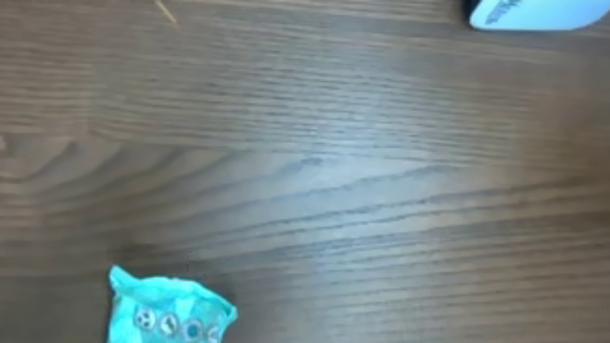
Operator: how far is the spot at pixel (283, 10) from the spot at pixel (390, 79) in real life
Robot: 8.0 cm
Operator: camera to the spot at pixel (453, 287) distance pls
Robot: 38.9 cm
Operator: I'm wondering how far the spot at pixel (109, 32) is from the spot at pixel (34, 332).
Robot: 18.5 cm
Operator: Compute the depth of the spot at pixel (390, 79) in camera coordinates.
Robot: 39.6 cm
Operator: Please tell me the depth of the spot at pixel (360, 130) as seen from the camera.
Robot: 39.1 cm
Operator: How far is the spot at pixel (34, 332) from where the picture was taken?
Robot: 36.1 cm
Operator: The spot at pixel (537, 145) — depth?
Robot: 40.3 cm
